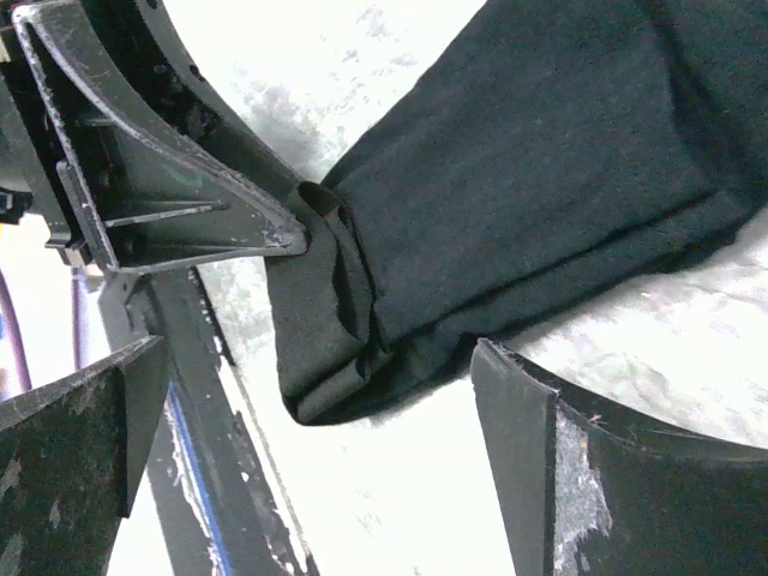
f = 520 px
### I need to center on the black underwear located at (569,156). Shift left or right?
right

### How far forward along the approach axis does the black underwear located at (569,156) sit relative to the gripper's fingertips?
4.0 centimeters

